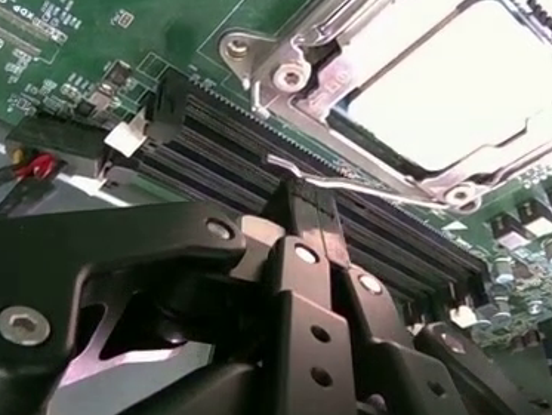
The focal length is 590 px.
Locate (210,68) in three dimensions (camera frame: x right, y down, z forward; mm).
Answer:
(-16, -34, 147)

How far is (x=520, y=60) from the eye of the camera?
0.137 m

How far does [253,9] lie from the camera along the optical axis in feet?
0.442

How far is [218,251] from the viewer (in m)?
0.106

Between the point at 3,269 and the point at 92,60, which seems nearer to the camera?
the point at 3,269

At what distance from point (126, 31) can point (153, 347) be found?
0.250ft

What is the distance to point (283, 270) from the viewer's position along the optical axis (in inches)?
4.36

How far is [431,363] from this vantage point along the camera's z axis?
9.9 centimetres

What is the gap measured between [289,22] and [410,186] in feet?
0.214

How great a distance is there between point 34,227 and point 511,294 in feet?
0.661

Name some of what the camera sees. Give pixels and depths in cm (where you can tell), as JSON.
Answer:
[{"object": "thin wire locking lever", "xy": [366, 190]}, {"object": "cpu cover", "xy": [293, 70], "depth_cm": 13.9}]

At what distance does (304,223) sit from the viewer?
13.9cm

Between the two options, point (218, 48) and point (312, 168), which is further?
point (312, 168)

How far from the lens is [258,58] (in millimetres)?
144

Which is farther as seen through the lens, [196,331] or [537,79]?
[537,79]

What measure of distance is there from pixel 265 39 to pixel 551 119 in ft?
0.248

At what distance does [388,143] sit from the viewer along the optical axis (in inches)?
6.19

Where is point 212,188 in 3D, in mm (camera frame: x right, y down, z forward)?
(-19, -5, 176)
